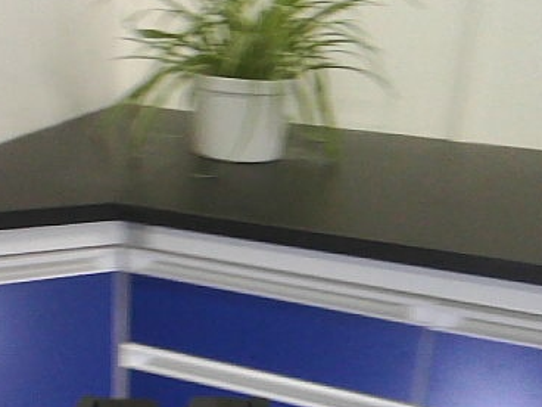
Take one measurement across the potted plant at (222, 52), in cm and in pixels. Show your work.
Actual size ≈ 49.4 cm
Opposite edges: (134, 52), (376, 52)
Size in the image = 376 - 134 = 242 px
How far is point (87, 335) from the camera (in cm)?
97.5
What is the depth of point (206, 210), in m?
0.906
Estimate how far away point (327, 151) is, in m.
1.259
